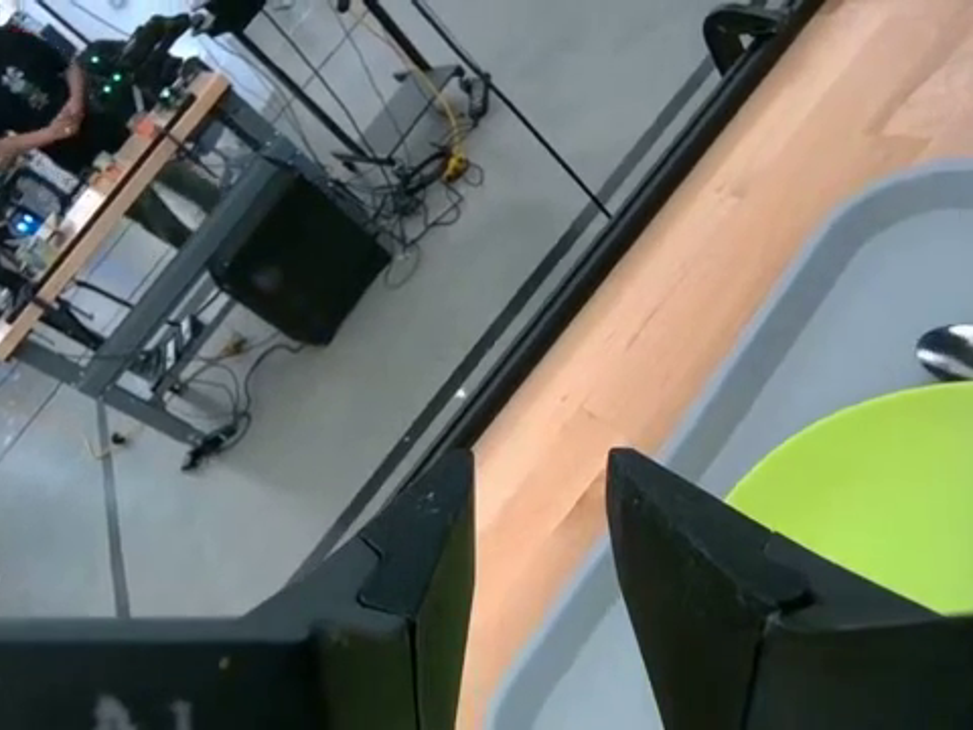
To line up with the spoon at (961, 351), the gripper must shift right.
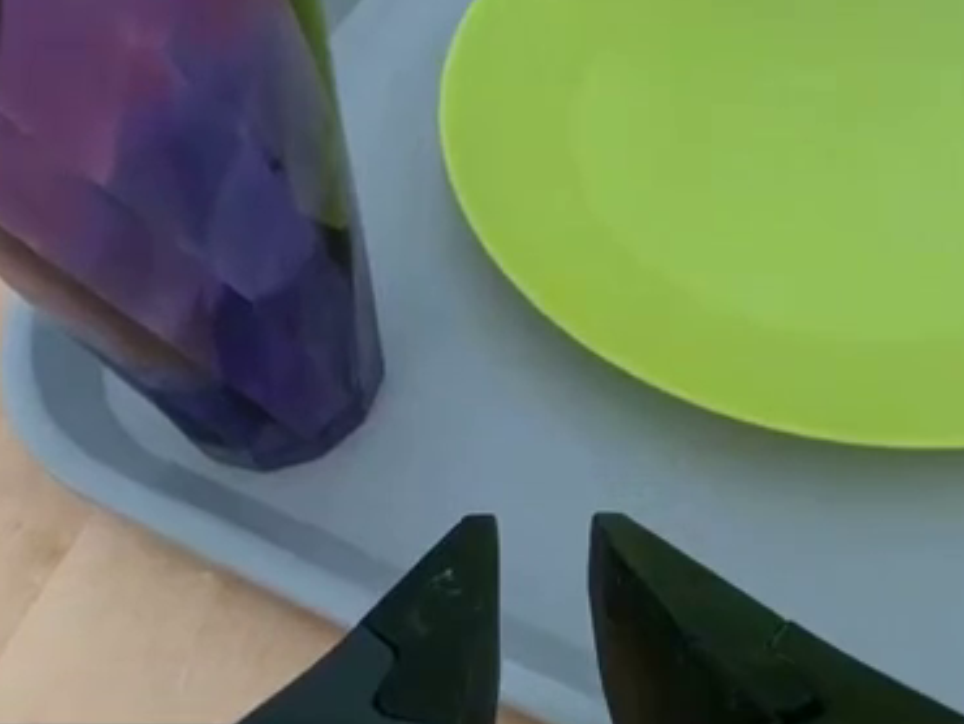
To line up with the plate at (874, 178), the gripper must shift right.
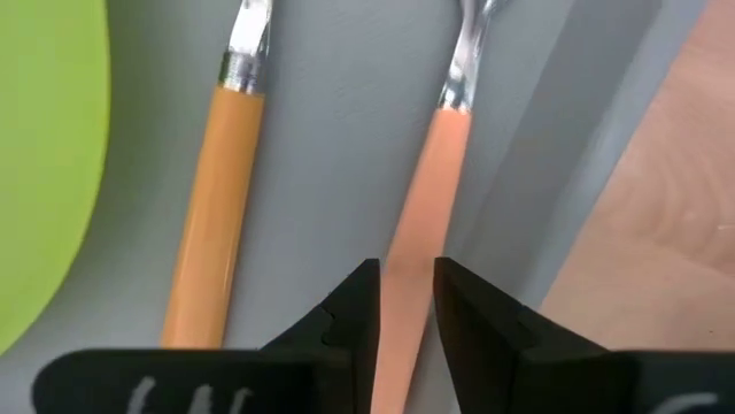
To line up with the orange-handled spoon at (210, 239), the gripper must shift left.
